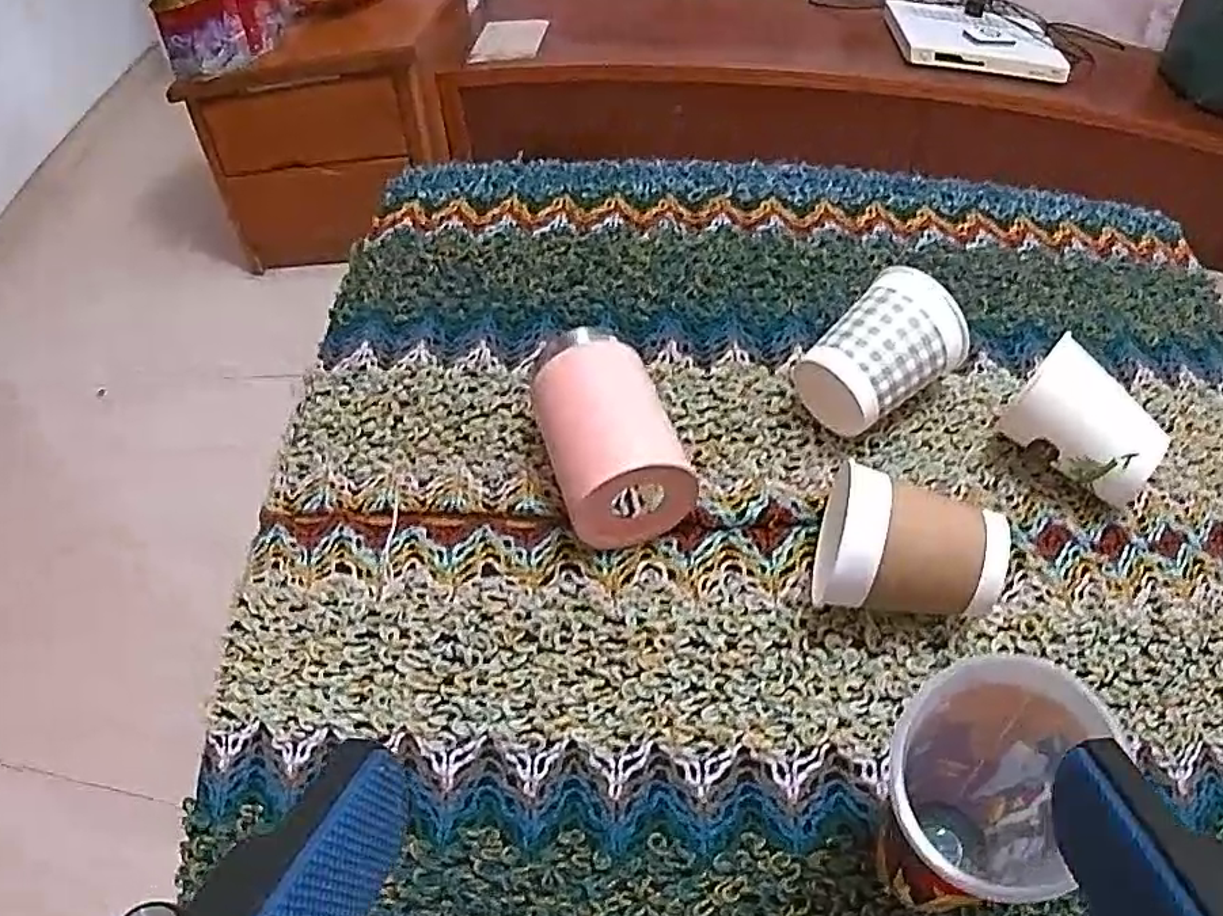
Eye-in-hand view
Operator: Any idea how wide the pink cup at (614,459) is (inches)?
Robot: Looks like 2.4in.
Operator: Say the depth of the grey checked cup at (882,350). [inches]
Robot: That's 17.2in.
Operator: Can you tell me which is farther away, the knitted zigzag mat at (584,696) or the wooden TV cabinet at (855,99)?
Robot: The wooden TV cabinet is the more distant one.
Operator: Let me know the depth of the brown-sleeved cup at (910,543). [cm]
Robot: Roughly 37.0cm.
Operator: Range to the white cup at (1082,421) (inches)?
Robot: Roughly 16.6in from the viewpoint.
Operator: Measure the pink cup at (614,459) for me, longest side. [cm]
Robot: My estimate is 11.2cm.
